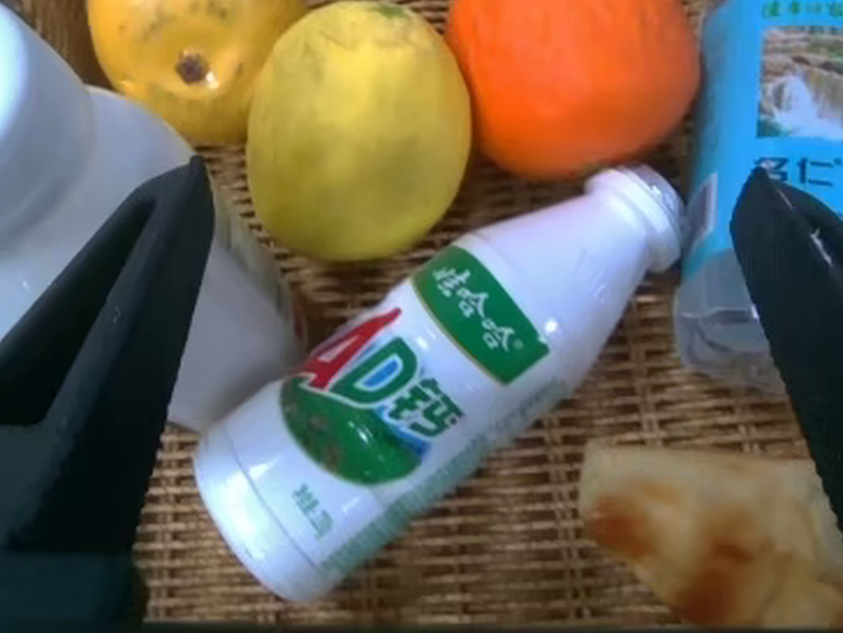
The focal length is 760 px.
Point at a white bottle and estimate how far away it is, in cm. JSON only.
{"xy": [362, 437], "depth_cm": 17.6}
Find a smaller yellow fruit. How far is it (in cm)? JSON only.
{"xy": [362, 114], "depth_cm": 19.4}
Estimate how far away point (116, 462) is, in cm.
8.9
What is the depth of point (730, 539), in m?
0.139
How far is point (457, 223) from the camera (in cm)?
25.3
